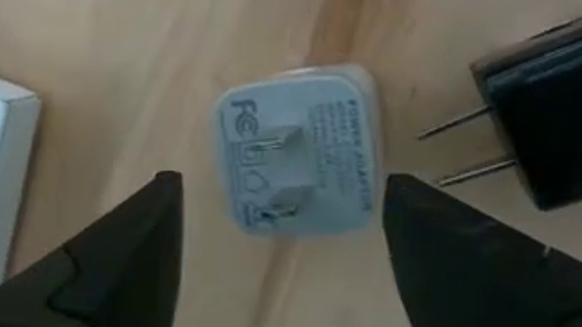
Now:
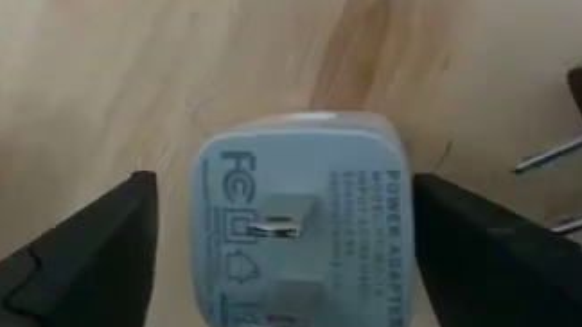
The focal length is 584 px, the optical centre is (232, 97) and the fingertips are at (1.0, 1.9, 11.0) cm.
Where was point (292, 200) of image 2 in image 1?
[283, 129]
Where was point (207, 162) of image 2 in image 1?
[222, 111]
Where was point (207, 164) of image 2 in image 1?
[222, 112]
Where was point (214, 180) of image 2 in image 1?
[229, 123]
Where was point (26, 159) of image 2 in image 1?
[86, 114]
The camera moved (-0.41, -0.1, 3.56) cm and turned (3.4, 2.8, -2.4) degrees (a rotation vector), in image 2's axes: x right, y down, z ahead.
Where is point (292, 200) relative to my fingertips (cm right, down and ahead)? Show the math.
In image 1: (283, 129)
Lens distortion: small
With the camera's turn undone = (283, 129) rotated by (-3.4, -2.8, 2.4) degrees = (252, 165)
Shift in x = 252 − 292 = -40 px
Pixels from centre = 252 − 232 = 20 px
Depth = (focal length × move right − pixels from centre × move ahead) ÷ shift = (584 × (-0.41) − 20 × 3.56) ÷ (-40) = (-239.44 − 71.2) ÷ (-40) = -310.64 ÷ (-40) = 7.8 cm
Right of the camera = (x − centre x) × depth ÷ focal length = (292 − 232) × 7.8 ÷ 584 = 0.8 cm
Down from the camera = (y − centre y) × depth ÷ focal length = (200 − 97) × 7.8 ÷ 584 = 1.4 cm
Offset = (right, down, depth) − fingertips = (0.8, 1.4, 7.8) − (1.0, 1.9, 11.0) = (-0.2, -0.5, -3.2) cm
Between the fingers? maybe
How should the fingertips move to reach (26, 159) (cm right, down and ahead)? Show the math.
In image 1: (86, 114)
Lens distortion: small
With the camera's turn undone = (86, 114) rotated by (-3.4, -2.8, 2.4) degrees = (53, 142)
Shift in x = 53 − 26 = 27 px
Pixels from centre = 53 − 232 = -179 px
Depth = (focal length × move right − pixels from centre × move ahead) ÷ shift = (584 × (-0.41) − (-179) × 3.56) ÷ 27 = (-239.44 − (-637.24)) ÷ 27 = 397.8 ÷ 27 = 14.7 cm
Right of the camera = (x − centre x) × depth ÷ focal length = (26 − 232) × 14.7 ÷ 584 = -5.2 cm
Down from the camera = (y − centre y) × depth ÷ focal length = (159 − 97) × 14.7 ÷ 584 = 1.6 cm
Offset = (right, down, depth) − fingertips = (-5.2, 1.6, 14.7) − (1.0, 1.9, 11.0) = (-6.2, -0.3, 3.7) cm
Between the fingers? no
